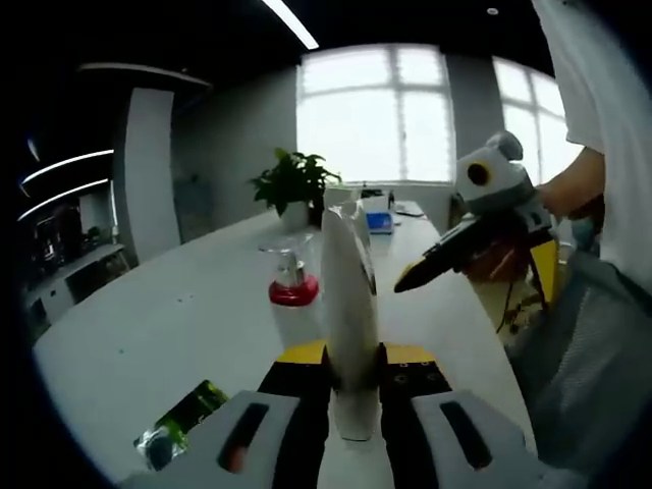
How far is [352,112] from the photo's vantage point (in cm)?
193.0

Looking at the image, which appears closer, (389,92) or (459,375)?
(459,375)

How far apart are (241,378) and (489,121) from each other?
2.577 meters

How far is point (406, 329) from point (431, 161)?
6.912 feet

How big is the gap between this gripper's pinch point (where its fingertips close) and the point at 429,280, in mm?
131

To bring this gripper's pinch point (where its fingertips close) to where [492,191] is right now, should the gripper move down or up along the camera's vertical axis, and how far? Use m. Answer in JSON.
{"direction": "up", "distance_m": 0.108}

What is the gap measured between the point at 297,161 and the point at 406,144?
1505 millimetres

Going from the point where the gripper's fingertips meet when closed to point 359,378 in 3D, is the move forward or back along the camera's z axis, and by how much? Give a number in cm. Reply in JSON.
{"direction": "back", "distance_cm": 3.0}

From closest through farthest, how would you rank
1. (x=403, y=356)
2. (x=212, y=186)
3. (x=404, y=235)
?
1. (x=403, y=356)
2. (x=404, y=235)
3. (x=212, y=186)

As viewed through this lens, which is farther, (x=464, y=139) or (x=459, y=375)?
(x=464, y=139)

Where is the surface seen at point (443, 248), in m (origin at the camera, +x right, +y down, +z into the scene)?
(0.103, -0.003, 0.215)

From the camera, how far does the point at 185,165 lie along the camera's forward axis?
2.316 meters

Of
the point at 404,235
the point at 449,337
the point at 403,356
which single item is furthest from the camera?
the point at 404,235

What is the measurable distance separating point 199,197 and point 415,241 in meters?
2.988

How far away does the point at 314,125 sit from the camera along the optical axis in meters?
2.043

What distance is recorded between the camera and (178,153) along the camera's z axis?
7.452 feet

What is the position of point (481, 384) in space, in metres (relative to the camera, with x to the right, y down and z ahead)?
(0.152, 0.151, 0.175)

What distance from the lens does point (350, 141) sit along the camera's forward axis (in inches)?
80.48

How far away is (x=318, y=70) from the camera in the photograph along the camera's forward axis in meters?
1.799

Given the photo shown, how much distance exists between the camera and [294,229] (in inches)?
36.13

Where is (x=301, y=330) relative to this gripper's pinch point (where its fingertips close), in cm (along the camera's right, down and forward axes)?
(-3.5, 1.5, 4.2)

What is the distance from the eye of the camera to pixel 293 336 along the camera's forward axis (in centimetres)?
17.0

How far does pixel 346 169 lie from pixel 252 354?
214.9cm

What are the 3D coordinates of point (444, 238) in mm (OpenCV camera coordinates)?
(110, -14, 228)

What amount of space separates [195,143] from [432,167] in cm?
311.3

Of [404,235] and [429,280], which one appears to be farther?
[404,235]

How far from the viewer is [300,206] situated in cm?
88.6
